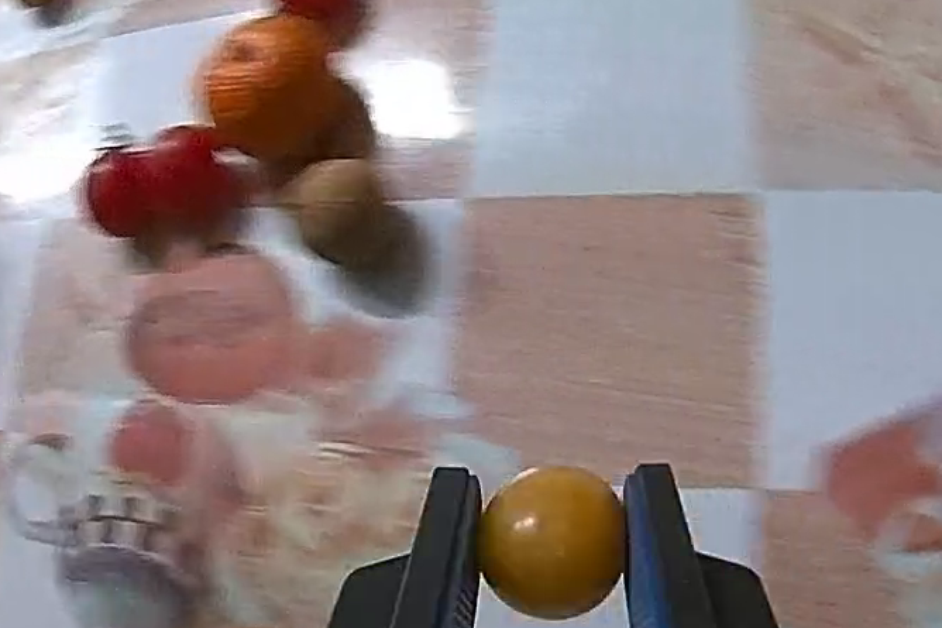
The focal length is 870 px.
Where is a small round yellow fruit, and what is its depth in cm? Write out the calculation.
Position in the image: (554, 534)
Edges: (552, 467), (552, 618)
Size in the image = 618 − 467 = 151 px
Real size ≈ 2.1 cm
Distance = focal length × real size ÷ size in the image = 870 × 2.1 ÷ 151 = 12.1 cm
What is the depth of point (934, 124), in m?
0.182
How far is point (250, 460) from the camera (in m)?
0.190
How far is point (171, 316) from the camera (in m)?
0.208
